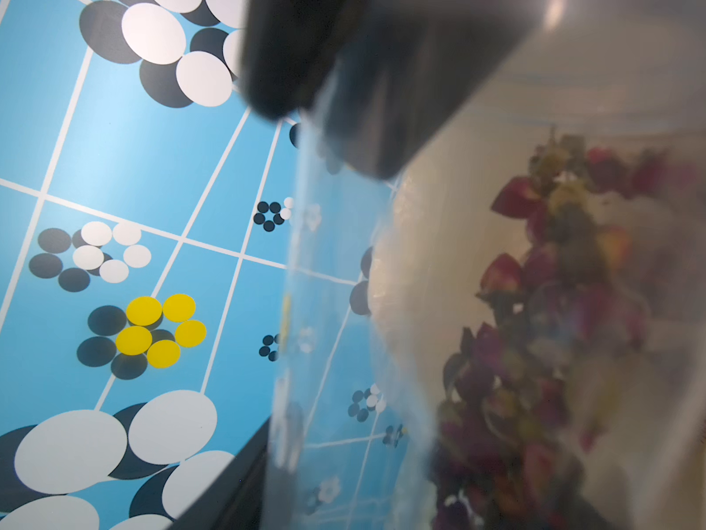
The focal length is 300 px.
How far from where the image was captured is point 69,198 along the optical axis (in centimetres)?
34.4

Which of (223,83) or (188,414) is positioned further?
(188,414)

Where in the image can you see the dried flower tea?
[544,322]

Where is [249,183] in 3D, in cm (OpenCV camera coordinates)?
(-13.2, -10.0, 39.8)

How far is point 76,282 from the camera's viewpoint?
364 mm

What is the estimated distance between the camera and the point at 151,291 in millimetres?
389

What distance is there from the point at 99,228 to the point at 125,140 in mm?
95

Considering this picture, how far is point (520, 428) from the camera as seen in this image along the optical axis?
125 mm

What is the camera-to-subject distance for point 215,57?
1.177 feet

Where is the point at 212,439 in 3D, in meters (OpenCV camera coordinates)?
(-0.193, 0.228, 0.456)

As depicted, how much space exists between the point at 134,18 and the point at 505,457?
47.1cm

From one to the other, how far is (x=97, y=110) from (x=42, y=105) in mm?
41

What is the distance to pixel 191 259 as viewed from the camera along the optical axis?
39.4 centimetres

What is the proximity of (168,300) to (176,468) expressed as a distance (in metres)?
0.224

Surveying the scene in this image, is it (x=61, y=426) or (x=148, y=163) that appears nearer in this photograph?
(x=148, y=163)

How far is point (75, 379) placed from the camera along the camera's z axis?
38.6 centimetres

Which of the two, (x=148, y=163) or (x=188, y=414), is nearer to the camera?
(x=148, y=163)

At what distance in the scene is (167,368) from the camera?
41.6 cm
